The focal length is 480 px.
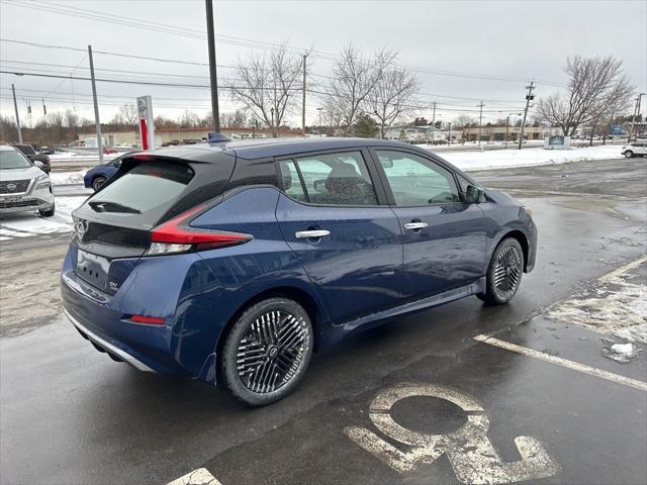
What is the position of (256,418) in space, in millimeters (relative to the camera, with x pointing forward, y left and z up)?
(3006, 424, -1112)

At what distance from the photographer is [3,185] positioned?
33.4ft

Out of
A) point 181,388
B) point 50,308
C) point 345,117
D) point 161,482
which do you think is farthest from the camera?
point 345,117

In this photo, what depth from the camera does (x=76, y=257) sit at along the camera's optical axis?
327 centimetres

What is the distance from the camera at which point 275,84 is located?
3594cm

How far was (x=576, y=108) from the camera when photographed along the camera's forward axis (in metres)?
63.0

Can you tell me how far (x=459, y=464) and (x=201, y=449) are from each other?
1427 millimetres

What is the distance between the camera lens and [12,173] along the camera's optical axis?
10477 mm

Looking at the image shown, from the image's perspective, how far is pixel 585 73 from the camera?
60438mm

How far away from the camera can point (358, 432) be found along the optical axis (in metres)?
2.84

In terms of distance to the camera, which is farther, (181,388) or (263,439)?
(181,388)

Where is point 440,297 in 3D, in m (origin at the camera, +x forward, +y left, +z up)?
(4.15, -1.02, -0.48)

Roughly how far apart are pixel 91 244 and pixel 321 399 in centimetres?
183

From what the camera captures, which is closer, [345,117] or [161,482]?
[161,482]

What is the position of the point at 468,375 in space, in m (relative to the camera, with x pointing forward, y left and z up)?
(3.52, -1.07, -0.98)

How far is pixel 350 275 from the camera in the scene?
3.34 m

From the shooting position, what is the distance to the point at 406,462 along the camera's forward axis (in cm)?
256

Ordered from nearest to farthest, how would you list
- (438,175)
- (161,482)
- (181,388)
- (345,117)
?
(161,482)
(181,388)
(438,175)
(345,117)

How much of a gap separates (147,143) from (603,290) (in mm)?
12436

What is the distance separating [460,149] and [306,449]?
69.3 metres

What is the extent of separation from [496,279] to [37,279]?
5673mm

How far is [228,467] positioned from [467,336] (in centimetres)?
247
